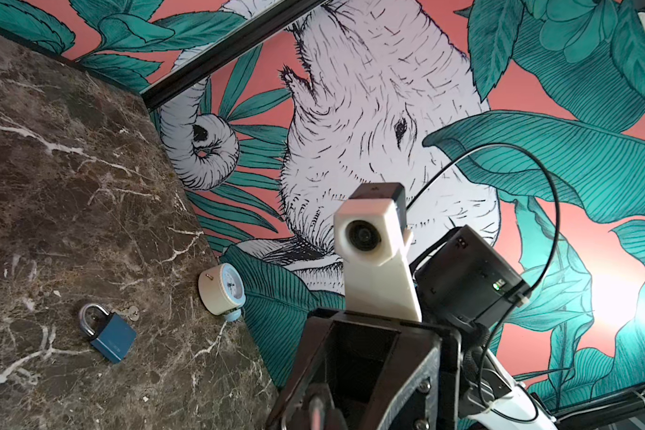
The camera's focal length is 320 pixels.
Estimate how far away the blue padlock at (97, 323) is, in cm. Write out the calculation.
Actual size ~ 7.0 cm
Edge pixels: (81, 309), (128, 350)
Size in the image = sqrt((128 - 81)**2 + (350 - 309)**2) = 62 px
Depth = focal length * actual size / size in the image = 320 * 7.0 / 62 = 36.1 cm
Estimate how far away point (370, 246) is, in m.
0.183
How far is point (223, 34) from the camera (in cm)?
68.3
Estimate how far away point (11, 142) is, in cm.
37.1
